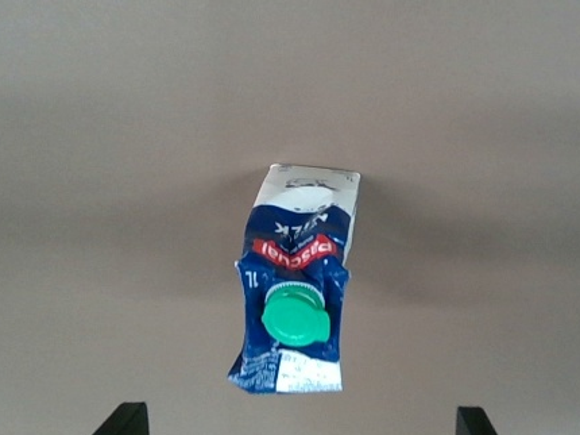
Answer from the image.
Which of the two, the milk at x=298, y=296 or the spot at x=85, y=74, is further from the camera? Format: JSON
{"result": "spot at x=85, y=74"}
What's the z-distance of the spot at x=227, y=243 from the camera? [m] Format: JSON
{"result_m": 0.473}
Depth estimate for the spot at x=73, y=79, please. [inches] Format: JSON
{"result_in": 17.1}
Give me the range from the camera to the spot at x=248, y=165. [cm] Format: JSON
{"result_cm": 44.4}
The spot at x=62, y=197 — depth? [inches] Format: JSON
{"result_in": 18.7}
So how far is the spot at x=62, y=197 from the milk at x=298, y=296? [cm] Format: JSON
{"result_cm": 29.6}
